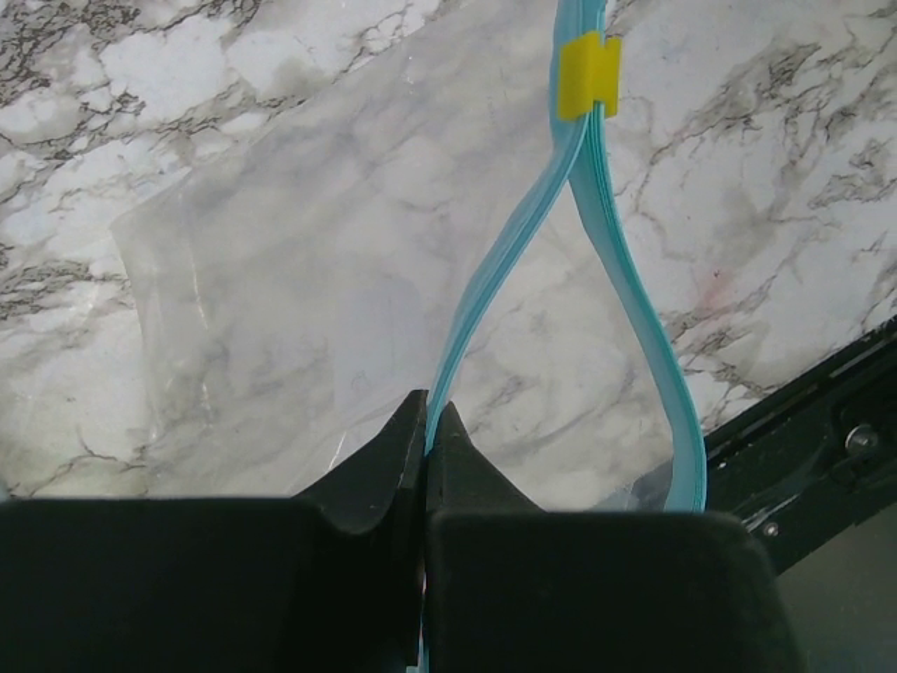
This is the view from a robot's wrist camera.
Input: Which of the yellow slider or the marble is the shorter distance from the camera?
Output: The yellow slider.
Input: Find the true width of the yellow slider. (in mm)
Output: 12 mm.
Input: Checking: how far is the marble seen at (84, 337) from the yellow slider seen at (586, 77)? (in mm)
Output: 294 mm.
